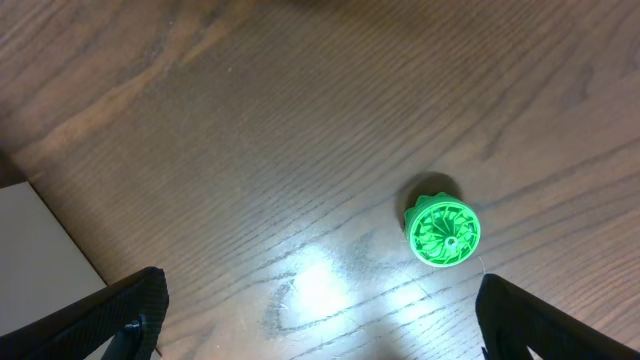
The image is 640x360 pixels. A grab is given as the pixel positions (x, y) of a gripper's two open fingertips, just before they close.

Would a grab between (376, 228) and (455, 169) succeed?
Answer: No

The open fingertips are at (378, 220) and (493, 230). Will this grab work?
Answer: Yes

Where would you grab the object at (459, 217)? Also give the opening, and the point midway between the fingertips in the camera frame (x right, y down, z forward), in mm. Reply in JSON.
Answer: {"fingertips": [[399, 253], [475, 193]], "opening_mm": 73, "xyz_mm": [91, 35, 247]}

